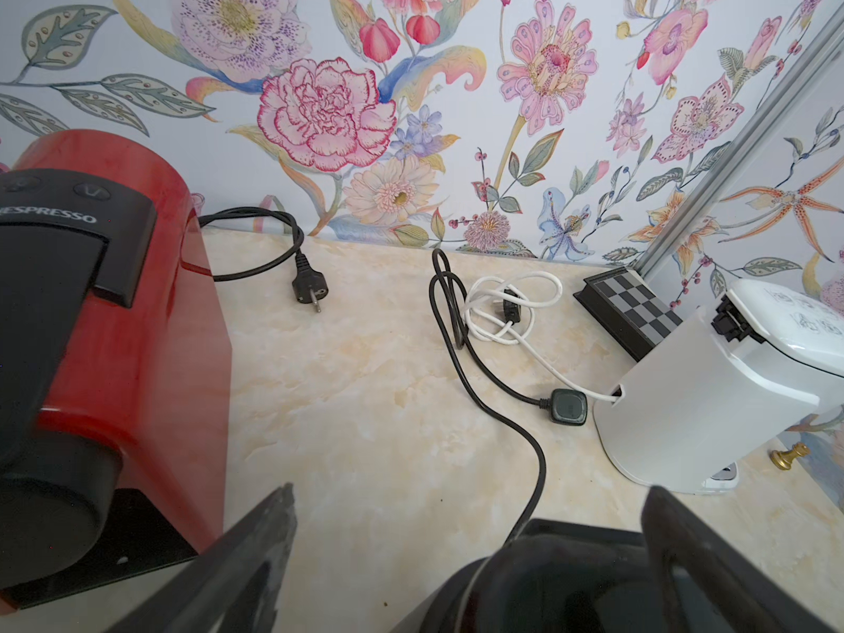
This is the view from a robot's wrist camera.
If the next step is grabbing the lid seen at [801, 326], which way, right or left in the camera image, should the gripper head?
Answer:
Right.
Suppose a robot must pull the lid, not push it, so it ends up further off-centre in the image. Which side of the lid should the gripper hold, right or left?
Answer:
Right.
